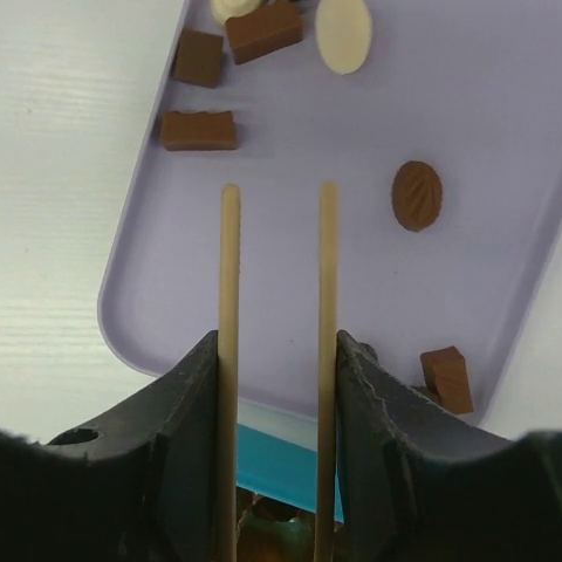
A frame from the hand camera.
Are the fingertips left or right of the chocolate @ x=418, y=187 from this viewpoint?
left
Keeping the gripper fixed, does the lilac tray @ x=477, y=94 need to slide rightward to come in line with it?
no
Would moving the gripper ahead by 20 cm carry its fingertips past the chocolate @ x=418, y=187?
yes
Would the gripper's fingertips stop short of the lilac tray @ x=477, y=94 on a forward move of 10 cm?
yes
The chocolate @ x=418, y=187 doesn't move. Which direction in the frame, up or down, does the lilac tray @ x=477, y=94 have to travel to reach it?
down
